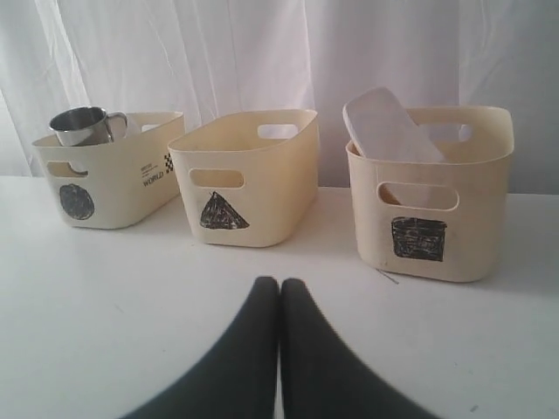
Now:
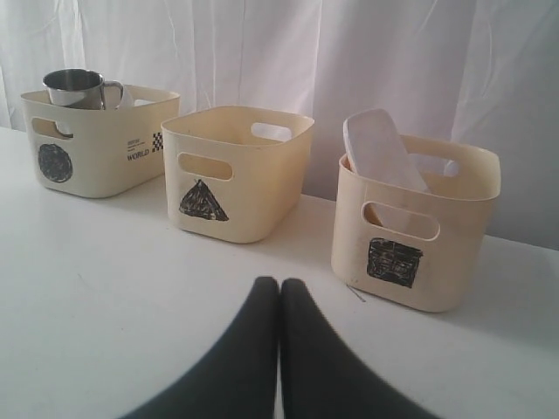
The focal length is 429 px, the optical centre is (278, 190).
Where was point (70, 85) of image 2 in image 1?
[76, 125]
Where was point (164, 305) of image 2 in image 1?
[200, 320]
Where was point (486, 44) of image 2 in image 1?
[477, 1]
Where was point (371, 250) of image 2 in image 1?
[394, 231]
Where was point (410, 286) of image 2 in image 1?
[440, 260]
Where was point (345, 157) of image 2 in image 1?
[351, 143]
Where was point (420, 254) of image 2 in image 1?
[444, 225]
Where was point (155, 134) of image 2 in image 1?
[166, 156]
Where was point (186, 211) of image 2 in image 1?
[207, 225]
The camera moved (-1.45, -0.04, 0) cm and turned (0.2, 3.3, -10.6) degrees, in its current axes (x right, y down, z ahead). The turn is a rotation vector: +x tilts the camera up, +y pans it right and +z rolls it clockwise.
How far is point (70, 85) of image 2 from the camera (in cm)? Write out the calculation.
Match in image 1: (76, 125)
Lens distortion: small
Corrected for the turn = (76, 125) rotated by (-0.2, -3.3, 10.6) degrees = (61, 85)
Shift in x = 61 − 70 = -9 px, too small to triangulate
Estimated depth ≈ 66.5 cm
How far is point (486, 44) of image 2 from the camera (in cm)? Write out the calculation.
Match in image 1: (477, 1)
Lens distortion: small
Corrected for the turn = (477, 1) rotated by (-0.2, -3.3, 10.6) degrees = (478, 44)
Shift in x = 478 − 486 = -8 px, too small to triangulate
Estimated depth ≈ 64.6 cm
